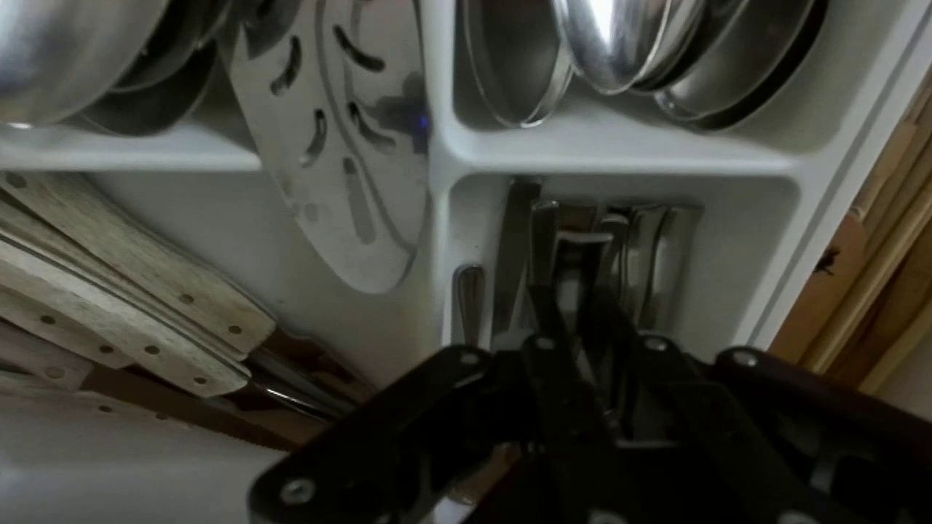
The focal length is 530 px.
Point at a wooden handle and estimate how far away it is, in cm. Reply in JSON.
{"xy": [60, 197], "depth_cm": 18.1}
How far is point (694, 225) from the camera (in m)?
0.212
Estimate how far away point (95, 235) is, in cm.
19.2
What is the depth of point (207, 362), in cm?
22.6
